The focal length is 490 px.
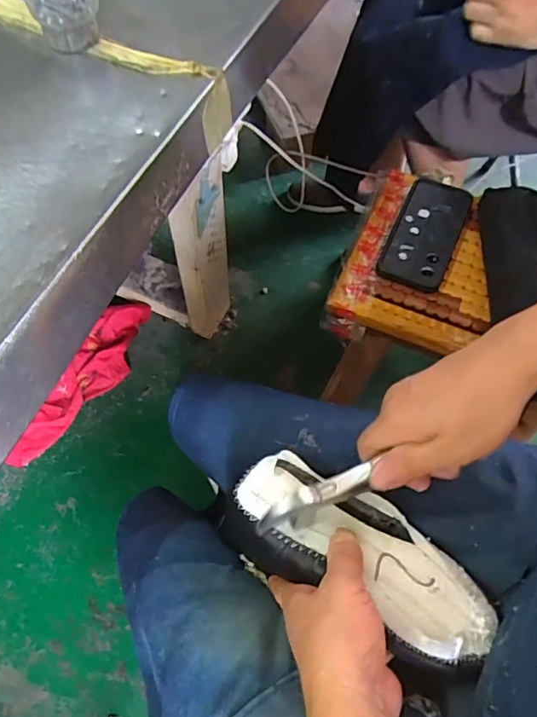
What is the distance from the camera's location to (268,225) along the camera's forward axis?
132.2cm

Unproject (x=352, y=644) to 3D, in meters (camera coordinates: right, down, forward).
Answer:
(0.049, 0.167, 0.275)

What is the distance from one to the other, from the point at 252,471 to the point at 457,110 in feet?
2.270

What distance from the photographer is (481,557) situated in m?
0.363

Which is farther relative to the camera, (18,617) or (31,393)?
(18,617)

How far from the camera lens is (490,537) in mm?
362

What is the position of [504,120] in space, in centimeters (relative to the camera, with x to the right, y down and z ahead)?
(36.3, -36.3, 82.3)

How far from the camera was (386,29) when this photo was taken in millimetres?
815

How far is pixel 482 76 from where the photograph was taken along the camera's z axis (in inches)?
30.30

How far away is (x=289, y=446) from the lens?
41.8 centimetres

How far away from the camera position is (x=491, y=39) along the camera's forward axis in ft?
2.433

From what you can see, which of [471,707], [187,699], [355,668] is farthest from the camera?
[187,699]

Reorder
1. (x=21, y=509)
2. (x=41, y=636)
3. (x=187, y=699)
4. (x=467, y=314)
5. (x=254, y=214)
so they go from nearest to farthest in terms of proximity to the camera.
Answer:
(x=187, y=699), (x=467, y=314), (x=41, y=636), (x=21, y=509), (x=254, y=214)

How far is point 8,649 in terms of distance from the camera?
813 millimetres

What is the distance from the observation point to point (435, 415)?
1.051ft

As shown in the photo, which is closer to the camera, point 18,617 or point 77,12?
point 77,12

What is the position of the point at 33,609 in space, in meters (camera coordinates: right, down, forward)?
(-0.430, 0.459, 0.846)

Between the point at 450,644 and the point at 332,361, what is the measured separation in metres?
0.707

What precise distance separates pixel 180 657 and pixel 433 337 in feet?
1.437

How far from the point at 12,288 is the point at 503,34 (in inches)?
29.25

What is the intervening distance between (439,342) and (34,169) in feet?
1.493

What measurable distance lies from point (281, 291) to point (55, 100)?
2.712 ft

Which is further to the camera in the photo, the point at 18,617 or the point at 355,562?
the point at 18,617
